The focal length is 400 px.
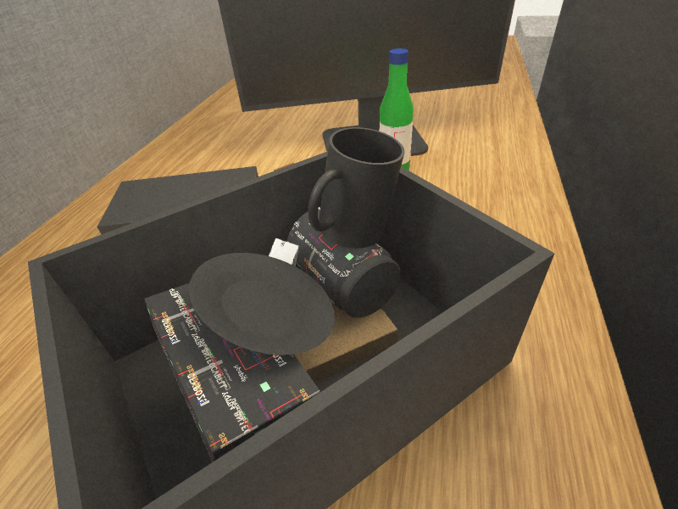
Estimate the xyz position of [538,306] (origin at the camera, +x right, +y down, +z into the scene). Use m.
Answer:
(0.265, 0.069, 0.528)

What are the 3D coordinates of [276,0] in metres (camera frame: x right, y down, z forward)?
(-0.111, -0.451, 0.706)

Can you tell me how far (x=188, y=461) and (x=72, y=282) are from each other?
8.65 inches

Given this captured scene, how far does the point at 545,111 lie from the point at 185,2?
4.201 ft

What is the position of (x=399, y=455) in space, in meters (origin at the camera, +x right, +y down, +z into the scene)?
(0.060, 0.201, 0.396)

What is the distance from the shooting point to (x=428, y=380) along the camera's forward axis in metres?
0.34

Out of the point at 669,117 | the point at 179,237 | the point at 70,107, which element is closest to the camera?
the point at 179,237

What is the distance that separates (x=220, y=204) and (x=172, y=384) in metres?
0.22

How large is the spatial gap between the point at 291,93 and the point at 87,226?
1.528 feet

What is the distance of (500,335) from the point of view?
0.39m

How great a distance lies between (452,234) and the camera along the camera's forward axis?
1.456 feet

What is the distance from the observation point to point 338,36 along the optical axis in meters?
0.76

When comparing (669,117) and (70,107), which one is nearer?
(669,117)

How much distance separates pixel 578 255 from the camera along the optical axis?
23.51 inches

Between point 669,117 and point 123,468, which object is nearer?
point 123,468

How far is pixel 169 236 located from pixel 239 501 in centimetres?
29.3

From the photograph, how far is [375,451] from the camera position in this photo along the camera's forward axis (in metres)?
0.36

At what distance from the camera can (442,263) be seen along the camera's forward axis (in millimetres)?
481

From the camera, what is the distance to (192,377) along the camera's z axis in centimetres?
32.5

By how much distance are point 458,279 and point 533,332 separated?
127mm

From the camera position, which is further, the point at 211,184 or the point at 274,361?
the point at 211,184

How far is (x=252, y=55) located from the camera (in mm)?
757

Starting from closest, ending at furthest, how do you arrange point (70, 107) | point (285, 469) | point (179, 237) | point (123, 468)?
point (285, 469) < point (123, 468) < point (179, 237) < point (70, 107)
